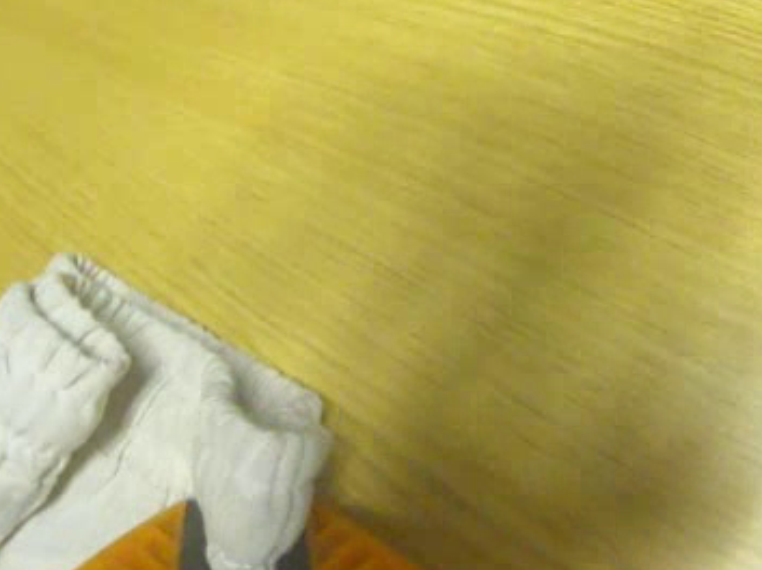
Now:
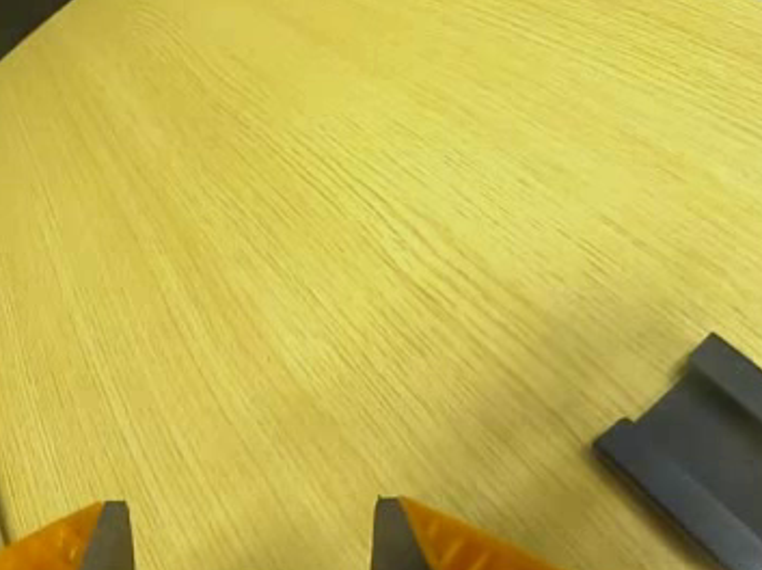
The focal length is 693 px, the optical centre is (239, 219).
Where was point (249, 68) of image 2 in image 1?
[59, 150]
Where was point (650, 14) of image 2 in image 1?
out of view
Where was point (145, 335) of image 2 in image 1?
out of view
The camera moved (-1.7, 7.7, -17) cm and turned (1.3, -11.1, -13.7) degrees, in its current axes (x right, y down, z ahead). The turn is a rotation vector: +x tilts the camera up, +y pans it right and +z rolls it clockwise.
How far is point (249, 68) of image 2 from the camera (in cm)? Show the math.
In image 1: (59, 150)
Lens distortion: too large to triangulate
Depth: about 43.1 cm
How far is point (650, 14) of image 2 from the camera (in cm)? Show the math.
In image 1: out of view, so can't triangulate
Depth: about 27.6 cm
